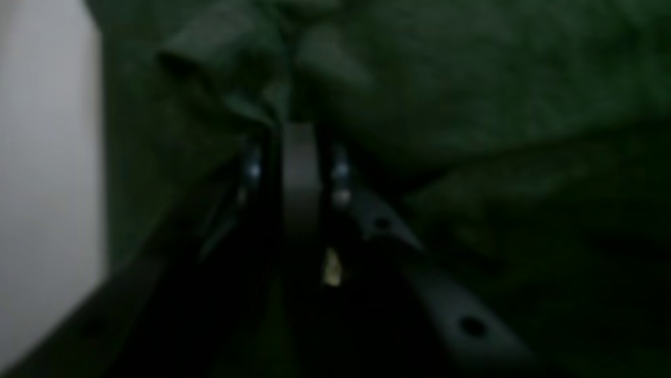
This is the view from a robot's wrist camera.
At what distance from the camera does point x=226, y=58 appear (cm)? Reply in plain English.
Answer:
The z-distance from the camera to point x=226, y=58 is 11.9 cm.
At what distance from the camera does the t-shirt at pixel x=538, y=23 appear (cm)? Reply in plain English.
Answer:
The z-distance from the camera to the t-shirt at pixel x=538, y=23 is 11.4 cm.
At what distance from the camera does point x=118, y=76 appear (cm)? Reply in plain English.
Answer:
The z-distance from the camera to point x=118, y=76 is 13.0 cm.
At what distance from the camera does point x=312, y=71 appear (cm)? Reply in plain English.
Answer:
The z-distance from the camera to point x=312, y=71 is 12.2 cm.
At what distance from the camera does point x=99, y=340 appear (cm)? Reply in plain English.
Answer:
The z-distance from the camera to point x=99, y=340 is 5.7 cm.
